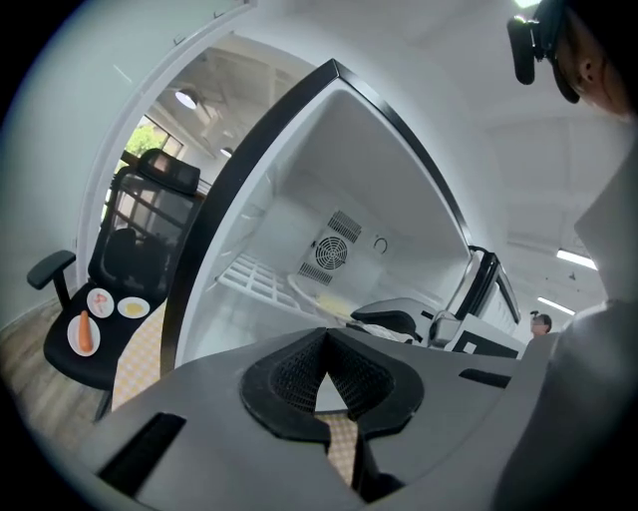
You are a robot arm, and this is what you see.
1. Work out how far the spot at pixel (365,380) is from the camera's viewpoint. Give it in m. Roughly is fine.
About 0.07 m.
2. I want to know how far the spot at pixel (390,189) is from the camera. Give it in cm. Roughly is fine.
About 22 cm.
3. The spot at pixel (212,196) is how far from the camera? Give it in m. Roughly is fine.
About 0.09 m.
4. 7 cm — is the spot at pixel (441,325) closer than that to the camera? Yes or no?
No.
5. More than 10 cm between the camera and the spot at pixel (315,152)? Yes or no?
Yes.
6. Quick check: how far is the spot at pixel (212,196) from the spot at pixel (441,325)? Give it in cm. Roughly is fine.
About 26 cm.
